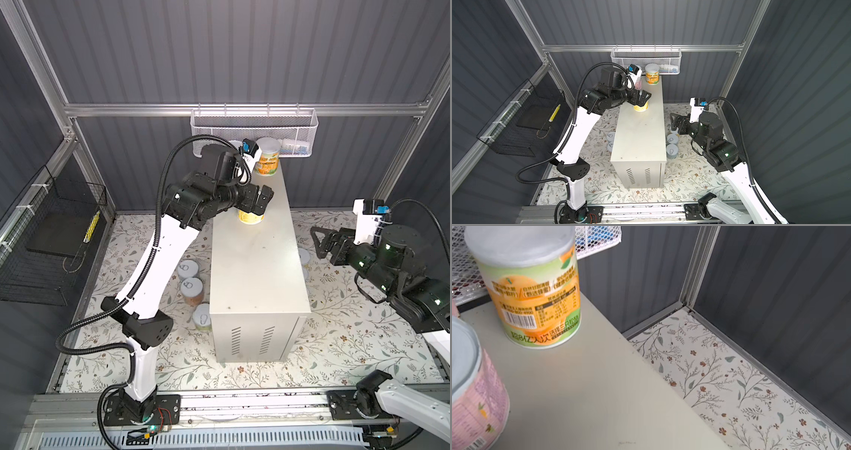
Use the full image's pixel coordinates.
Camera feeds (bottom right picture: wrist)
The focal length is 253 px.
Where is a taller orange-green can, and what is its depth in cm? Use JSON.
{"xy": [527, 270], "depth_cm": 16.9}
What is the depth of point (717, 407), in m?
0.604
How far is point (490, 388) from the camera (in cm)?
16.2
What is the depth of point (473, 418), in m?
0.149
